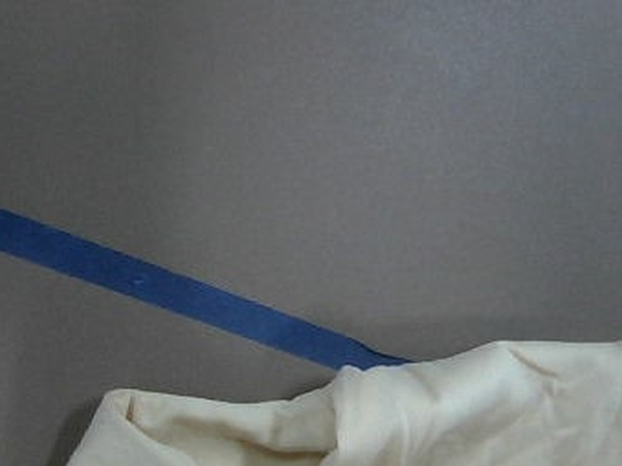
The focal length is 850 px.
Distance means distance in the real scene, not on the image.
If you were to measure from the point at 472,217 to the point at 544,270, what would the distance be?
30mm

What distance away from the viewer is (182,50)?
0.763 feet

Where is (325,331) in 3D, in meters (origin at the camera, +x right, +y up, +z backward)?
(0.004, -0.028, -0.241)

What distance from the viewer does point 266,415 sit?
22.6 cm

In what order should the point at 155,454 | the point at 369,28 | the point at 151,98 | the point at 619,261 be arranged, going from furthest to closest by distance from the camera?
1. the point at 619,261
2. the point at 369,28
3. the point at 151,98
4. the point at 155,454

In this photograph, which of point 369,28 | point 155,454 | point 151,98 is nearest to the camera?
point 155,454

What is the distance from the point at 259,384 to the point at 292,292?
0.087 ft

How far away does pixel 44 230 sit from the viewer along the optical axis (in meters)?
0.217

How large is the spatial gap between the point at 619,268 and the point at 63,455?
180 mm

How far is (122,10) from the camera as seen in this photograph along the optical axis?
228mm

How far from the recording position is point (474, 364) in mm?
245

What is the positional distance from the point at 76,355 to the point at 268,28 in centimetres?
10.3

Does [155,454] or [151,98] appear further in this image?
[151,98]

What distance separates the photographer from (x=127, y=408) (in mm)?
217

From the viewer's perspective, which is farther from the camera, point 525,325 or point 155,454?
point 525,325

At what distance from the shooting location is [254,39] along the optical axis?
0.240 metres

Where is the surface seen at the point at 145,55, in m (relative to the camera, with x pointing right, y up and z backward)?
(-0.044, 0.048, -0.229)

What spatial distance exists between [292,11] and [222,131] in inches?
1.63

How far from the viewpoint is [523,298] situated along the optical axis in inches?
10.44

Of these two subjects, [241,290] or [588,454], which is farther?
[588,454]

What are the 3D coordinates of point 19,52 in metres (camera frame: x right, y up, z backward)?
(-0.074, 0.046, -0.219)

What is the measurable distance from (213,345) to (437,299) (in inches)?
2.72

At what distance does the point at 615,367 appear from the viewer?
0.860 ft
